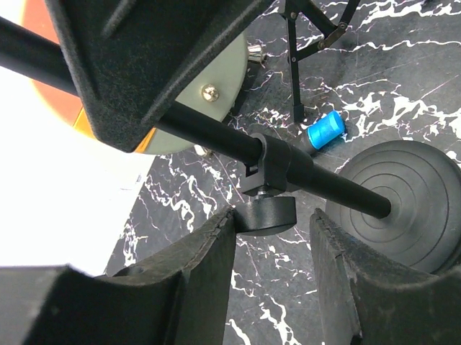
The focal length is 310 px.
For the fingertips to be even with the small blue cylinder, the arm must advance 139 mm.
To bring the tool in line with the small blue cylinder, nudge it right.
